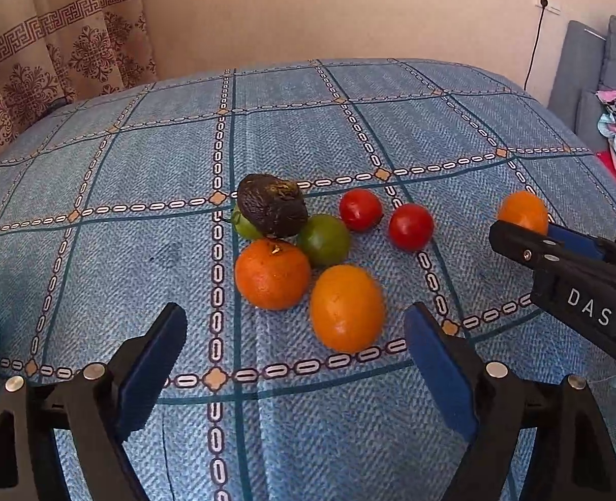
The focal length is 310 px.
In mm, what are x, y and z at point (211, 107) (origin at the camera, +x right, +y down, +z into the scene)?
(-105, -155, 304)

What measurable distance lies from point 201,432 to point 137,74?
3.478ft

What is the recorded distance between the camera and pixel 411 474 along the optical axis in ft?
0.37

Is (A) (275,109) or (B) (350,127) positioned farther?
(A) (275,109)

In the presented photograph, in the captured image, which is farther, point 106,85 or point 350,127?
point 106,85

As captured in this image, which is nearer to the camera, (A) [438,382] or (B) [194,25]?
(A) [438,382]

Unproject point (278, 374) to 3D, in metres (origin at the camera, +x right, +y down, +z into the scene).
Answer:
(-0.014, 0.061, 0.146)

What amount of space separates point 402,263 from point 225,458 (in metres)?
0.14

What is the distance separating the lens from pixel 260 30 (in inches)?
31.72

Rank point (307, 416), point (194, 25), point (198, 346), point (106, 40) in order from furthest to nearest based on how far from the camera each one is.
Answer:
point (194, 25), point (106, 40), point (198, 346), point (307, 416)

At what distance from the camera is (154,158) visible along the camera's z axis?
0.24m

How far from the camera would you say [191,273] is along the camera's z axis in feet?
0.59

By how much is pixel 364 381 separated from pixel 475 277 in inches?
3.81

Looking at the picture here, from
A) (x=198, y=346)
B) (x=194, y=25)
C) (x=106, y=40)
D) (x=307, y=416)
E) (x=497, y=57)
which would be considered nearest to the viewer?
(x=307, y=416)

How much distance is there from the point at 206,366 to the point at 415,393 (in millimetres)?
106

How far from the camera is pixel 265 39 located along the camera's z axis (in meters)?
0.83

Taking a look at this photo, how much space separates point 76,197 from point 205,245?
0.14 metres

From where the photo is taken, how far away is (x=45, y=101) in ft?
1.23

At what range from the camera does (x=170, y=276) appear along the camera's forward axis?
180 millimetres

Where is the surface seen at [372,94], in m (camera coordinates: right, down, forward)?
(0.076, -0.176, 0.321)

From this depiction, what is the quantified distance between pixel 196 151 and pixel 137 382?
0.735ft

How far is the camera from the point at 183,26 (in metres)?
0.75

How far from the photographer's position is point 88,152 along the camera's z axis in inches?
9.97
